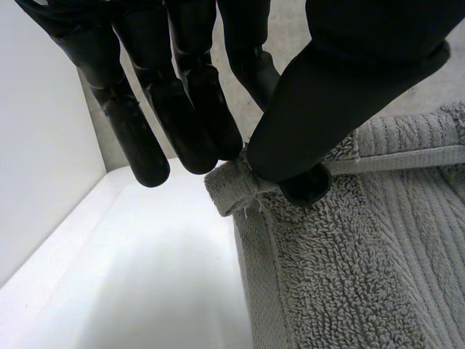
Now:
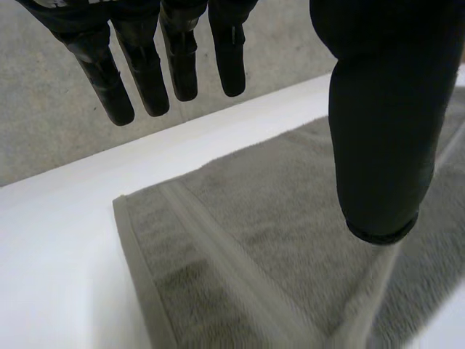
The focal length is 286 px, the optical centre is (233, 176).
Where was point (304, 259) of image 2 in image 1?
out of view
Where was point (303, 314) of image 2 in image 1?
out of view
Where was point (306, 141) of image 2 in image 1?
out of view
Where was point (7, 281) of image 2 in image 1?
[174, 243]
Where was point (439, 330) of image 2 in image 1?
out of view
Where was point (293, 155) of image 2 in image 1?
out of view
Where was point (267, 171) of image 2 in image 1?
out of view
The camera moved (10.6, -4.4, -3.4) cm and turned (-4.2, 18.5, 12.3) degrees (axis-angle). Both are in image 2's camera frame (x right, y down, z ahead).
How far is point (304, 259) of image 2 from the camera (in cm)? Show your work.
Same point in image 1: out of view, so can't triangulate
Depth ~ 25.5 cm
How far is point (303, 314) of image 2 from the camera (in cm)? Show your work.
Same point in image 1: out of view, so can't triangulate
Depth ~ 21.1 cm
